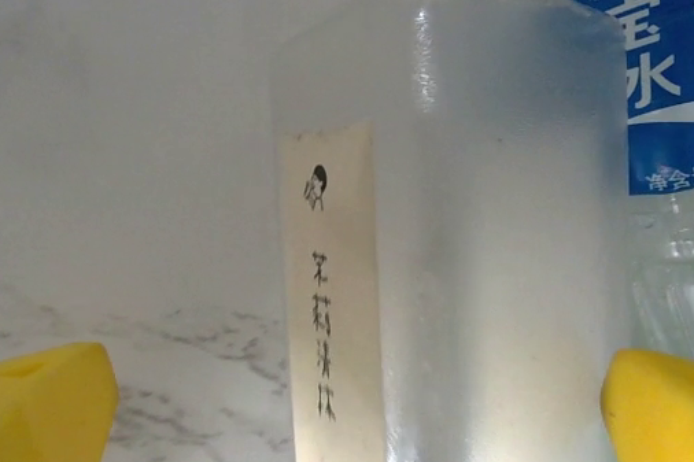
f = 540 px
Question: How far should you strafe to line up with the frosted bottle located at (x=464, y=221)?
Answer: 1.6 cm right

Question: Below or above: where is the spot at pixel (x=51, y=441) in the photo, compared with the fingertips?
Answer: below

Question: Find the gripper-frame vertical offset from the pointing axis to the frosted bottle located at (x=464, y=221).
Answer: 3.0 cm up

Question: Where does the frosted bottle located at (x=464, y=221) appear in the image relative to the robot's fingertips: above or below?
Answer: above

